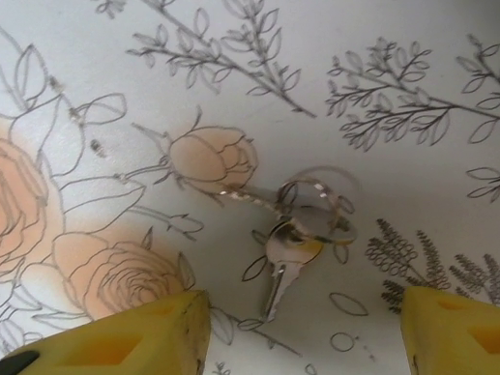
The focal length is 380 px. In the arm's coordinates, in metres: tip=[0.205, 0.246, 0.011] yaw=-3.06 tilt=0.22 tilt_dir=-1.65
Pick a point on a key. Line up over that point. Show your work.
Key: at (284, 264)
Spot straight below the gripper: (306, 304)
Error right in the image ~ -0.005 m
Error up in the image ~ 0.011 m
Image right, in the arm's axes = (cos(yaw), sin(yaw)) = (cos(-3.06), sin(-3.06)) = (-0.997, -0.082)
Image up, in the arm's axes = (-sin(yaw), cos(yaw)) = (0.082, -0.997)
Move = error right * image right + error up * image up = -0.005 * (-0.997, -0.082) + 0.011 * (0.082, -0.997) = (0.006, -0.011) m
New position = tip + move = (0.205, 0.246) + (0.006, -0.011) = (0.211, 0.235) m
Length of the move = sqrt(0.006**2 + (-0.011)**2) = 0.013 m
Already lined up (within 0.02 m)? 0.013 < 0.02, so yes
